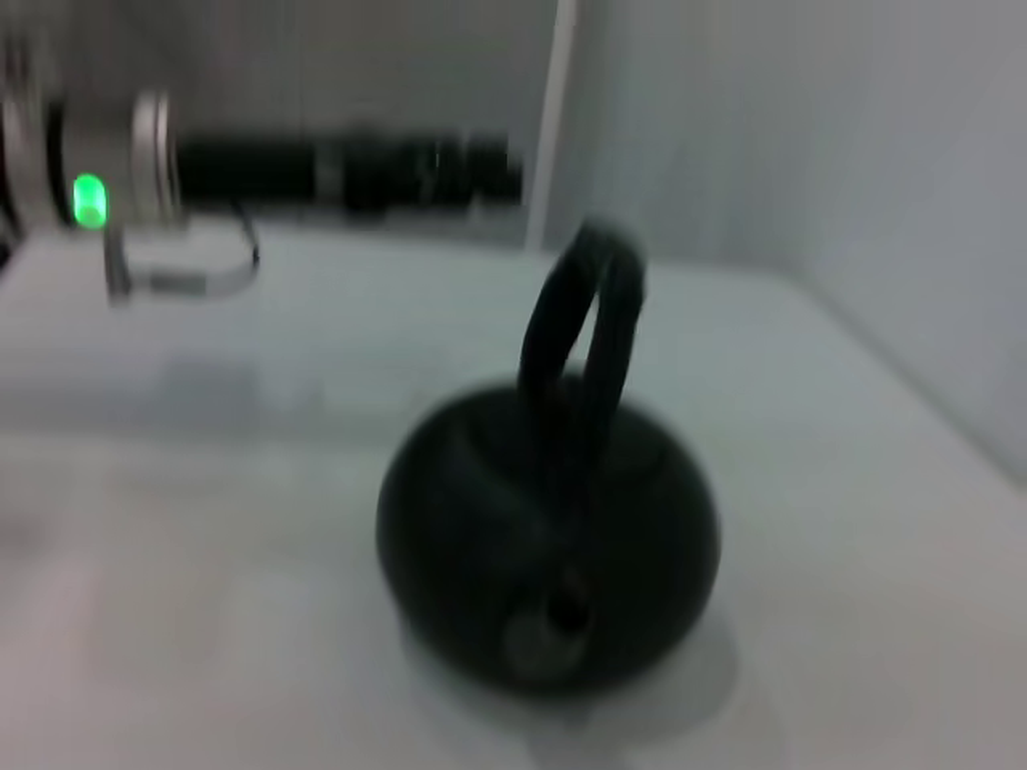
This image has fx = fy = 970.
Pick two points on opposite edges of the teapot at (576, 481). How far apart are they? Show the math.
Actual span: about 11.4 cm
Endpoints: (469, 393), (710, 592)
Span in pixels = sqrt((710 - 469)^2 + (592 - 393)^2) = 313 px
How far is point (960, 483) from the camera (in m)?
0.535
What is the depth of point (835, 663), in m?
0.390
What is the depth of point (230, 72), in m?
1.210
